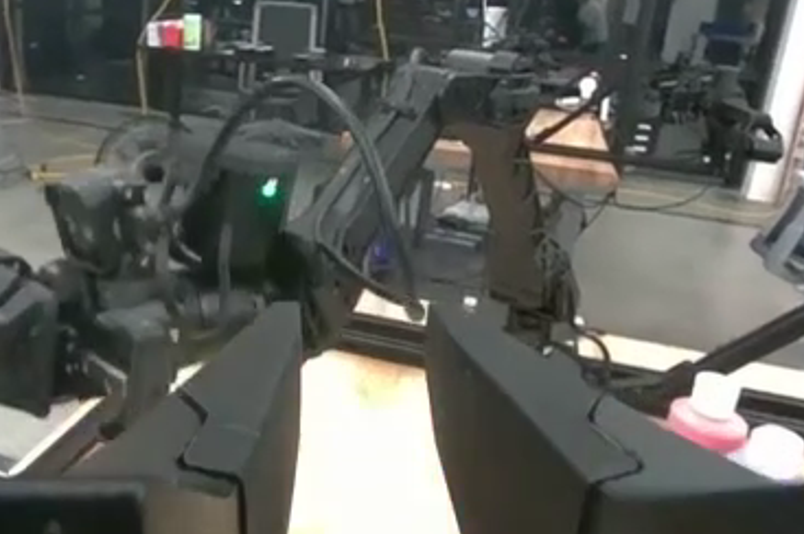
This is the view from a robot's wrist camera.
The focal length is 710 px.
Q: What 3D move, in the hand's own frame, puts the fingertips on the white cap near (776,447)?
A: right: 27.7 cm; down: 23.6 cm; forward: 26.1 cm
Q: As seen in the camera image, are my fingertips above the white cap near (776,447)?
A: yes
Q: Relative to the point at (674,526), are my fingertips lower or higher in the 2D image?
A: higher
